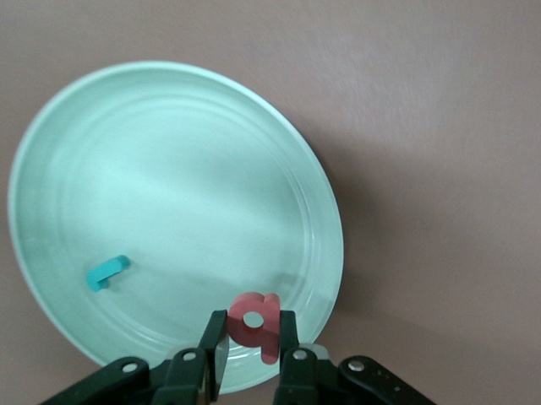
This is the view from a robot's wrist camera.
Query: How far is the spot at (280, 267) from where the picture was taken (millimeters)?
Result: It's 198 mm away.
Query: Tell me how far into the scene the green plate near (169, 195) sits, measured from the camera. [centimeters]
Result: About 19.9 cm.
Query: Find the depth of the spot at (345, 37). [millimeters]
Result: Close to 167 mm.
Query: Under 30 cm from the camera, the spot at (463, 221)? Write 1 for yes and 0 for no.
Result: 1
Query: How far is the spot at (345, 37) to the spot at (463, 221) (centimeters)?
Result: It comes to 11.8 cm.
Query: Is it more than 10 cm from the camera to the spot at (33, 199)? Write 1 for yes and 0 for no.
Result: 1
